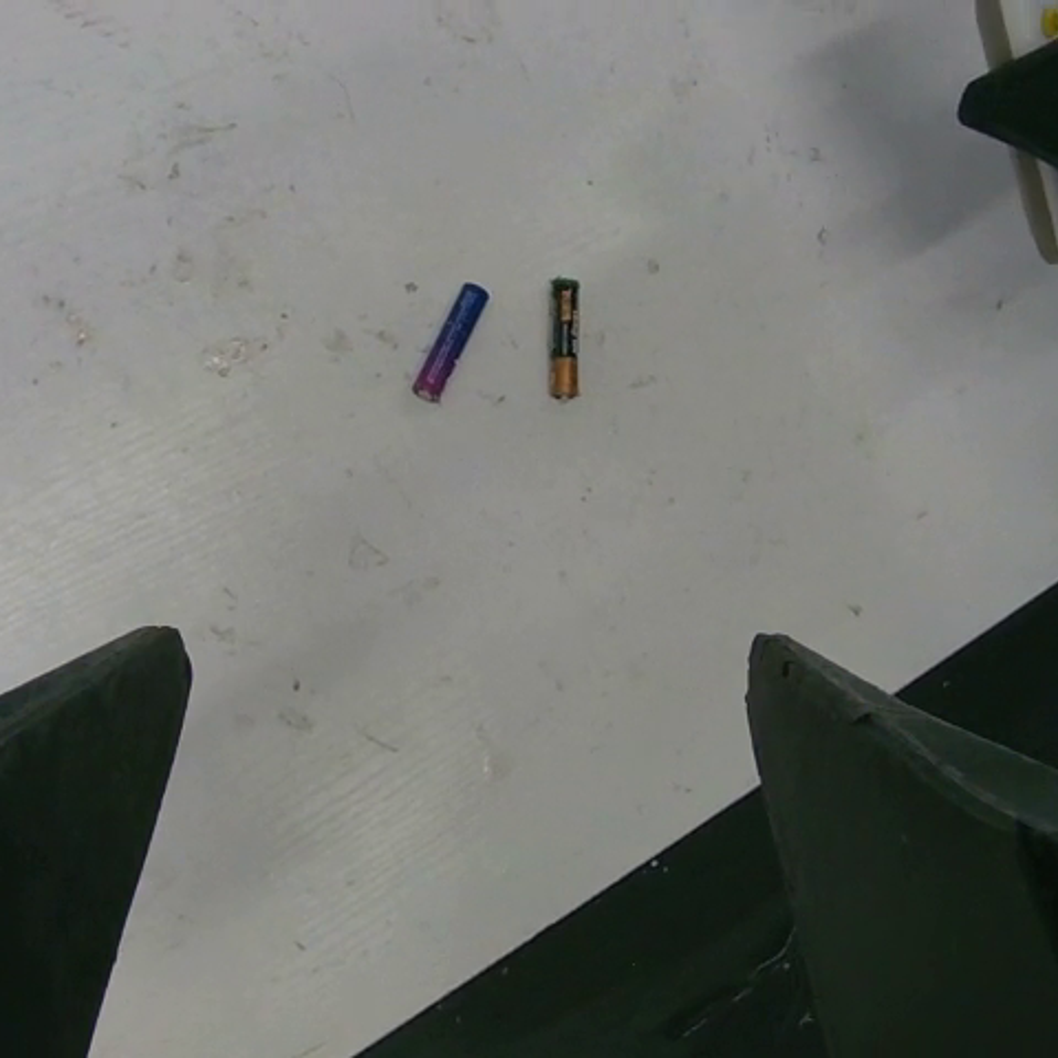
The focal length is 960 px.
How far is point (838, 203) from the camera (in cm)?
38.5
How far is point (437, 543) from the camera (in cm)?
33.2
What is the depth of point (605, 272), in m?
0.355
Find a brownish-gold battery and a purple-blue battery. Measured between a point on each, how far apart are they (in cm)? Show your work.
Brownish-gold battery: pixel (563, 292), depth ≈ 34.1 cm
Purple-blue battery: pixel (466, 309), depth ≈ 33.0 cm
Offset in the image plane ≈ 3.6 cm
Depth offset = 34.1 − 33.0 = 1.1 cm
Straight-line distance = √(offset in the image plane² + depth offset²) = √(3.6² + 1.1²) = 3.8 cm
